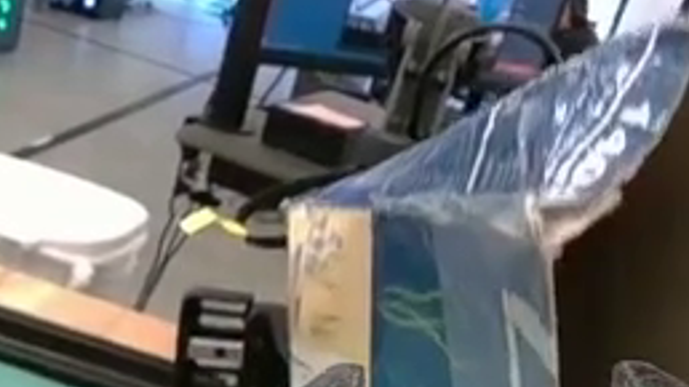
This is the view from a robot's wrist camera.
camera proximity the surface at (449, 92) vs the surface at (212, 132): the surface at (449, 92)
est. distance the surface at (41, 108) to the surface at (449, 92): 410.2 cm
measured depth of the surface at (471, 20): 70.0 cm
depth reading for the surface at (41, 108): 442.3 cm
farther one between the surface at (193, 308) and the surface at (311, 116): the surface at (311, 116)
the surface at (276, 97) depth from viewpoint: 115.6 cm
